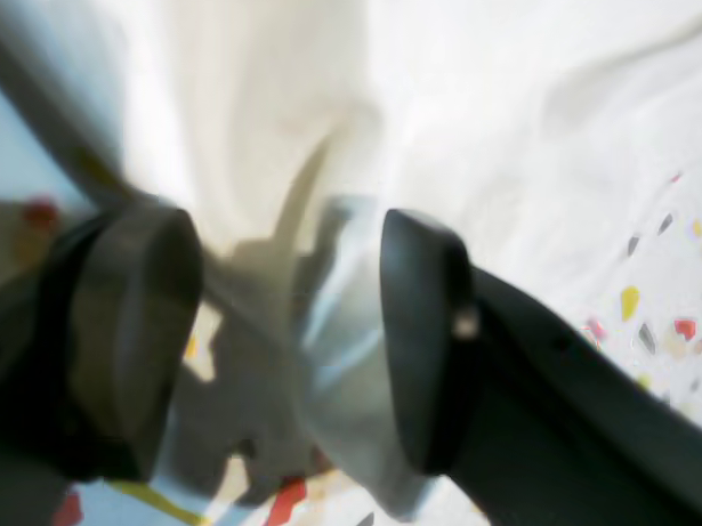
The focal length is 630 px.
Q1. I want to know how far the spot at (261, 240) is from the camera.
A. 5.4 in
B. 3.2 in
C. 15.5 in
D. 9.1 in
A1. A.

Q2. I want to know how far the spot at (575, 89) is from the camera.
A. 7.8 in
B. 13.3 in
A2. A.

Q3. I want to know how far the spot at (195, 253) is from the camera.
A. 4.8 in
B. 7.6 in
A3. A.

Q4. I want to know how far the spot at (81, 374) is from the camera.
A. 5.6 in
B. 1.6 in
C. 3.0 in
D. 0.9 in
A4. C.

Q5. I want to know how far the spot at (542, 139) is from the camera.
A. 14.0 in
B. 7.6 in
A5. B.

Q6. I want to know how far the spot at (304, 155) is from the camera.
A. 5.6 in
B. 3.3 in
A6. A.

